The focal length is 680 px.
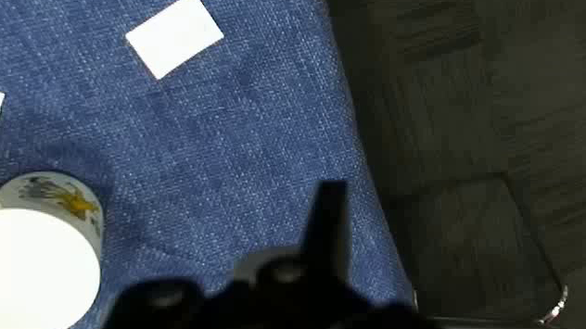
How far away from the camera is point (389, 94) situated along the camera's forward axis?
1370 millimetres

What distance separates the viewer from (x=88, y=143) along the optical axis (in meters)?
0.535

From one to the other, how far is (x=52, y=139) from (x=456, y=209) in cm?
110.3

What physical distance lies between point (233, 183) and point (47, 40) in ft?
0.553

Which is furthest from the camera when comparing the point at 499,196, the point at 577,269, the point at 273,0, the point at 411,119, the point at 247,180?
the point at 577,269

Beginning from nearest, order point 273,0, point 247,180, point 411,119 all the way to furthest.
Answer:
point 273,0 → point 247,180 → point 411,119

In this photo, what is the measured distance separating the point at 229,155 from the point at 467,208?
104.2 cm

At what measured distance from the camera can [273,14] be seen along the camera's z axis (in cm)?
51.1

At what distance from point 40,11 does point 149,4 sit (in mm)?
71

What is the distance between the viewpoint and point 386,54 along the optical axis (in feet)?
4.386

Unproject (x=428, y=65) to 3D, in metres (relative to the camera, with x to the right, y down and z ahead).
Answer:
(0.276, -0.202, 1.354)

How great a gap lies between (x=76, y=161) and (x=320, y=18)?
211 millimetres

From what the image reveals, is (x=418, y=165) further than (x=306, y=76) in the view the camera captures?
Yes

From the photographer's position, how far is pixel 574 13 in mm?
1347

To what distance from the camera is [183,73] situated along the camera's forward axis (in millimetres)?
522

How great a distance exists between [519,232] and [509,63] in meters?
0.409

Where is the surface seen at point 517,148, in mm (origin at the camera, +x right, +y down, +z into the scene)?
(495, -34, 1448)

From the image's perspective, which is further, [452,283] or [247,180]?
[452,283]

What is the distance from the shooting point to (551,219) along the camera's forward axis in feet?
5.005

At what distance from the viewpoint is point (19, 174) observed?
0.539m

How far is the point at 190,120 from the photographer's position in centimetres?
53.7

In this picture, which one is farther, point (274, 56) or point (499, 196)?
point (499, 196)

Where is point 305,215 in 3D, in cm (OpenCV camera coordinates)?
(1.2, 4.2, 57.9)
